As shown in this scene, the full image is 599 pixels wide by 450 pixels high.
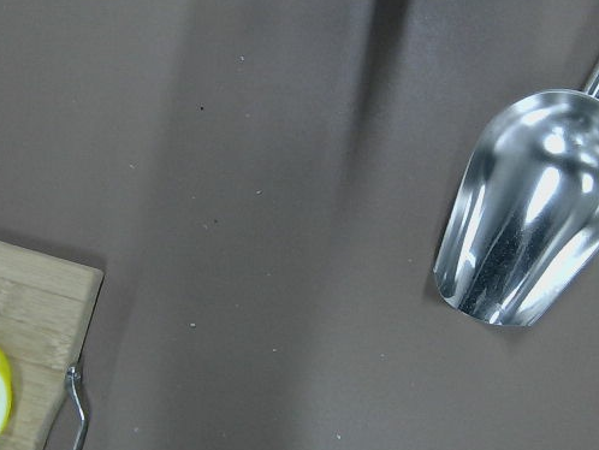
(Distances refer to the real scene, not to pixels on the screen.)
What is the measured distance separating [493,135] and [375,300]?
0.415 ft

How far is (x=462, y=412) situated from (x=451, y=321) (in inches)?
2.27

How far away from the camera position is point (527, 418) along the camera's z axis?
0.346 meters

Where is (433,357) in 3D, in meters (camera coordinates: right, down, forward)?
(0.087, 0.086, 0.353)

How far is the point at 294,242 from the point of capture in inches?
14.41

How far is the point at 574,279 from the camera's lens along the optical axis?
0.352 meters

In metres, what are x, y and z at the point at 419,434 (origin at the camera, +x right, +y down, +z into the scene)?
(0.076, 0.134, 0.349)

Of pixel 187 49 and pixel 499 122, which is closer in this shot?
pixel 499 122

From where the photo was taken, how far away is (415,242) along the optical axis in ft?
1.185

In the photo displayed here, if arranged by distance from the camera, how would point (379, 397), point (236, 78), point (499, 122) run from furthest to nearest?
point (236, 78) > point (379, 397) > point (499, 122)

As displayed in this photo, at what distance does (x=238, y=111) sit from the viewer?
377 mm

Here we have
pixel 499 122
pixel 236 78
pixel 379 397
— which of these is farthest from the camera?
pixel 236 78

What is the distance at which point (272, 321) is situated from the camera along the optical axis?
0.362 metres

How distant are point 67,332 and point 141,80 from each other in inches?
6.74

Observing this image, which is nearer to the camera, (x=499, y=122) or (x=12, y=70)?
(x=499, y=122)

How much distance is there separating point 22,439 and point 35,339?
61mm

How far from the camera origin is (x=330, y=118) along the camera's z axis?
14.68 inches

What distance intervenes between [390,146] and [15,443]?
300 mm

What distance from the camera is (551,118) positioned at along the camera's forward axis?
1.084ft

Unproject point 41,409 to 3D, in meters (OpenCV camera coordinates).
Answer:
(-0.158, 0.114, 0.349)

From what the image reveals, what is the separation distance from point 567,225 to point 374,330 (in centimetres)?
13.5

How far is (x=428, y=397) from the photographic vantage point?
1.151 feet

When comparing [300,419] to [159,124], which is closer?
[300,419]
